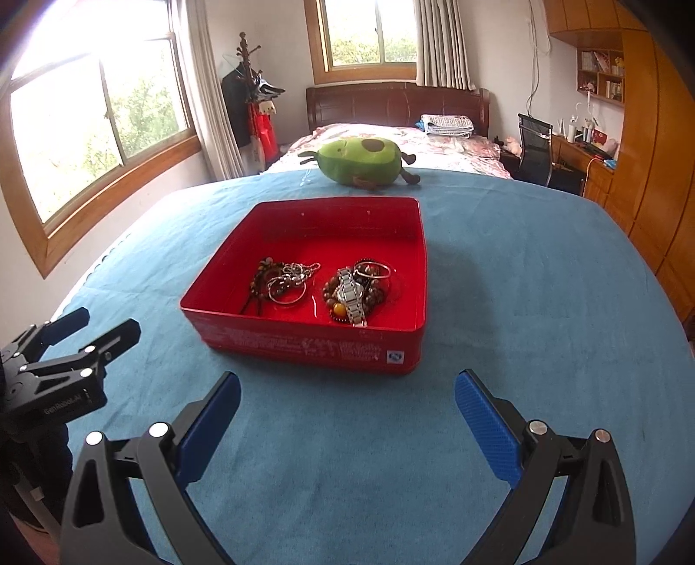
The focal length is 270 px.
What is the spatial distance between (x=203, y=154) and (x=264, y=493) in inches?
86.93

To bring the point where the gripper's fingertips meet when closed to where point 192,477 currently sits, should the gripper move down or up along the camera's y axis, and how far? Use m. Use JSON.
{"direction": "down", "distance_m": 0.019}

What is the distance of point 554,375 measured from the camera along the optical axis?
212 mm

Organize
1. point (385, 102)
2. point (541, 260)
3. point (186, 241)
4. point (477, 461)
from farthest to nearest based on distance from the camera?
point (385, 102), point (186, 241), point (541, 260), point (477, 461)

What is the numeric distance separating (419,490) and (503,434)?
0.15 m

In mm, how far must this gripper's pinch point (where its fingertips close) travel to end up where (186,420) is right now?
81

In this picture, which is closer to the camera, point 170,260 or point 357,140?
point 170,260

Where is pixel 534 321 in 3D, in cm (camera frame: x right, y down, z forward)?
(22.5, 3.0, 26.3)

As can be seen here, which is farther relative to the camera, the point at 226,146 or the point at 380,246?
the point at 226,146

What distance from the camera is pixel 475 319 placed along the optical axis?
0.28 m

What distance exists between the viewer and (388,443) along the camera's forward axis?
0.20 meters

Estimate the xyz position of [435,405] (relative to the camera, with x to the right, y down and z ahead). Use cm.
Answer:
(7.9, 9.8, 21.7)

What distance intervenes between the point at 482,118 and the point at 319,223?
2593mm

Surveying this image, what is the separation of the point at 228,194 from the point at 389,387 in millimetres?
661

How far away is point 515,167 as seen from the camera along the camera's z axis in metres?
1.86

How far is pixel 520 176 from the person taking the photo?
5.818 ft

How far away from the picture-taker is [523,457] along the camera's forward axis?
0.06 metres

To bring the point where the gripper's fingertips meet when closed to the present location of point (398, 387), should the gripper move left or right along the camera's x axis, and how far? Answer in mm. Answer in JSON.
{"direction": "right", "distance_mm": 46}

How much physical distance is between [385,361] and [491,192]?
1.581ft

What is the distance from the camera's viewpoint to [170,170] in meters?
1.38

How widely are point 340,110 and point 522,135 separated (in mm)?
1752

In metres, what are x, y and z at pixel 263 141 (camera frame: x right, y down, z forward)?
(-0.741, -1.368, 1.980)

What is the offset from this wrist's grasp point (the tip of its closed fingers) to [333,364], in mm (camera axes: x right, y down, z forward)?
(-15, 29, 122)

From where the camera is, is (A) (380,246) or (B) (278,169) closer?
(A) (380,246)

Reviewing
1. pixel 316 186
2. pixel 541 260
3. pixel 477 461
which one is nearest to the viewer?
pixel 477 461

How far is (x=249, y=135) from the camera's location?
1988 mm

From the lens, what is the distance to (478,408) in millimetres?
86
